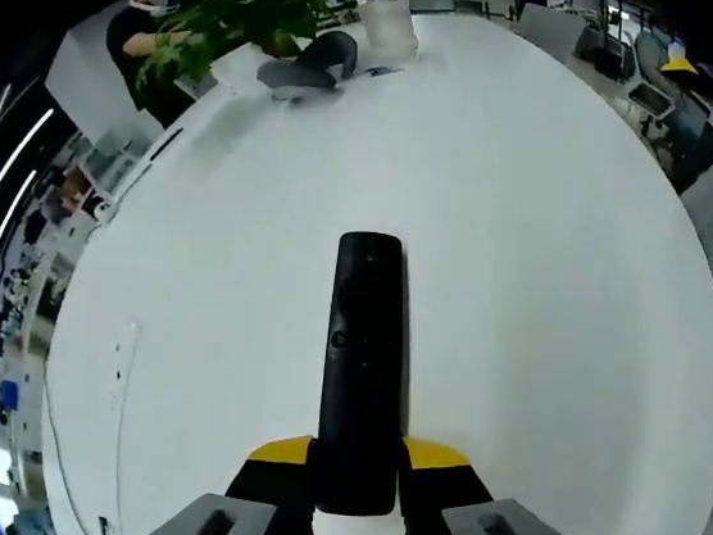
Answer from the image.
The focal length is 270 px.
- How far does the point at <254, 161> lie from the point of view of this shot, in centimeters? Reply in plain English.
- The range from the camera to the point at <254, 161> is 28.6 cm.
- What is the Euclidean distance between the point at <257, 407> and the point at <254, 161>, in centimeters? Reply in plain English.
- The actual distance between the point at <257, 407> and the point at <254, 161> is close to 26.2 cm.
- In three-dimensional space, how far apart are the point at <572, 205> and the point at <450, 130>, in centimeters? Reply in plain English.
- Straight-line distance, the point at <572, 205> to the point at <450, 130>: 13.1 cm.
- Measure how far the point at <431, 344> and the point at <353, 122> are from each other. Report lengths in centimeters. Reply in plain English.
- Measured point to point, the point at <431, 344> and the point at <353, 122> are 24.7 cm apart.
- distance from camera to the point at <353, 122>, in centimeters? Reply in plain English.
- The z-distance from the camera to the point at <353, 122> is 27.1 cm.
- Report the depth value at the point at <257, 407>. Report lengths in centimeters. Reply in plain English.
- Seen from the camera, the point at <257, 407> lies at a depth of 14.2 cm.
